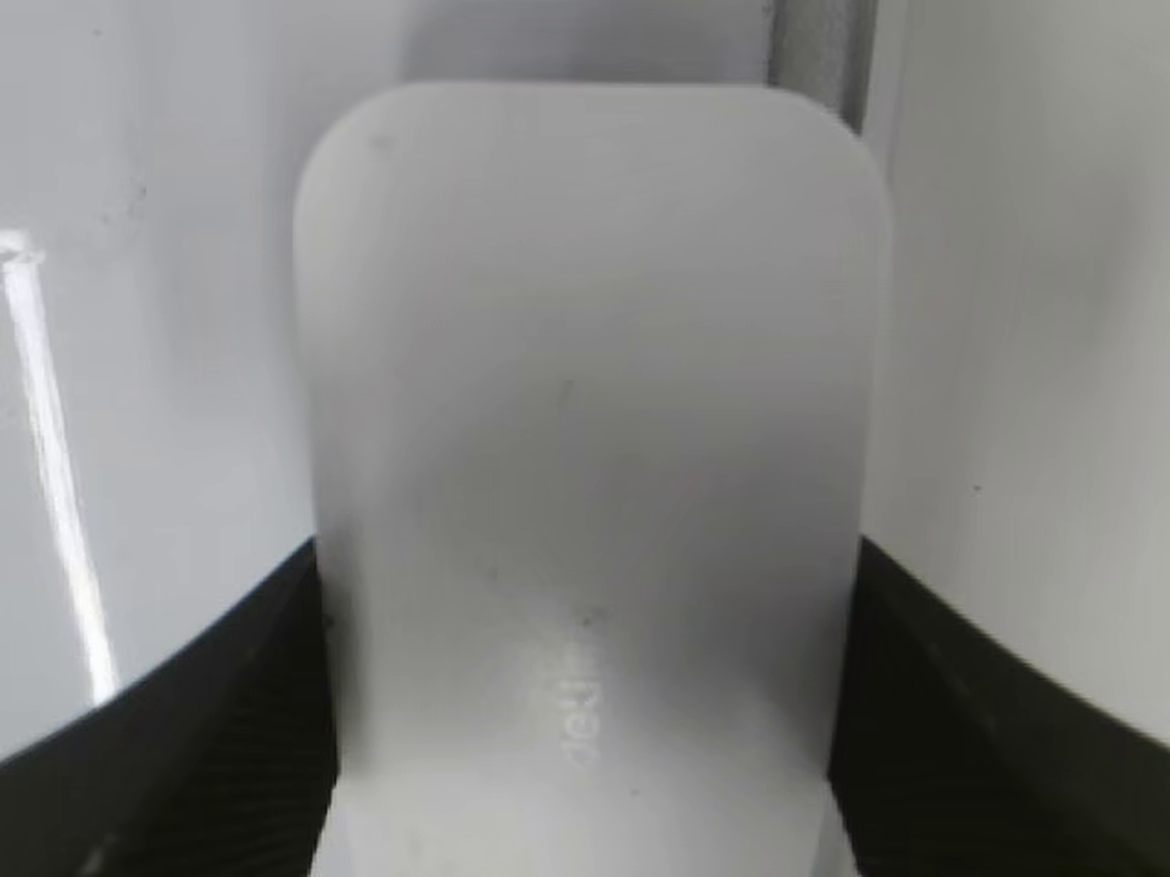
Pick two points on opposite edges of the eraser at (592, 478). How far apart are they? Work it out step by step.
Real span ≈ 5.9 cm
Edges: (315, 478), (861, 478)
Span in pixels = 861 − 315 = 546 px
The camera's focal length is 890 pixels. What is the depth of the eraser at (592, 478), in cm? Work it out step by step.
Depth = focal length × real span ÷ span in pixels = 890 × 5.9 ÷ 546 = 9.6 cm
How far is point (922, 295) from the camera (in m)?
0.157
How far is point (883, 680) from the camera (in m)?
0.092
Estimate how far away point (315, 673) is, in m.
0.100
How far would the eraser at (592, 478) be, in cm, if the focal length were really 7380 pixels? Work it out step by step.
Depth = focal length × real span ÷ span in pixels = 7380 × 5.9 ÷ 546 = 79.7 cm
